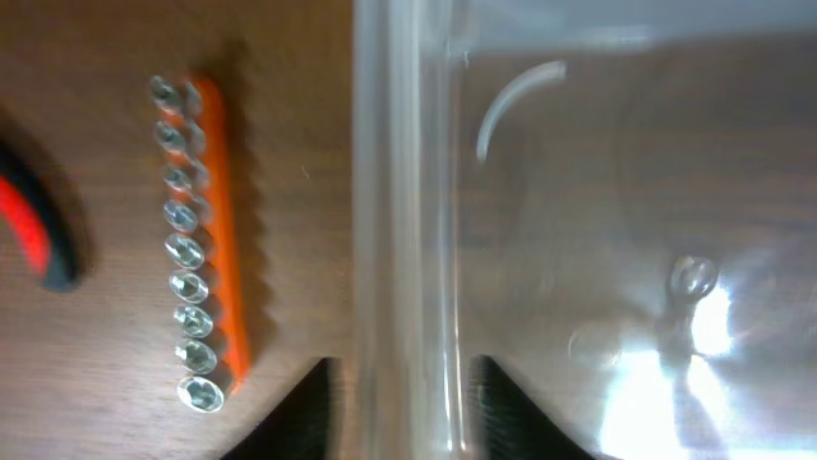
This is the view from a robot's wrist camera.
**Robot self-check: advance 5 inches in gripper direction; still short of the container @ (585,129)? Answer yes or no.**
No.

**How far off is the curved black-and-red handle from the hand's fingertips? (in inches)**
6.3 inches.

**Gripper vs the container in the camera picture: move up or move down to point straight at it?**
Up.

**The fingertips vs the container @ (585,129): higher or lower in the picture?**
Lower.

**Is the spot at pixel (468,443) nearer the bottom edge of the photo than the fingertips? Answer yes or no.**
Yes.

